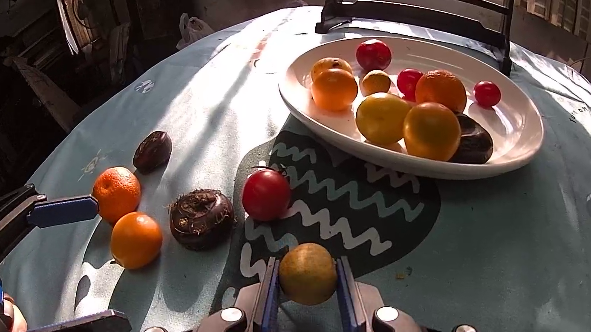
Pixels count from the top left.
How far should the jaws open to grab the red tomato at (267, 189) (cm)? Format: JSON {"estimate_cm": 3}
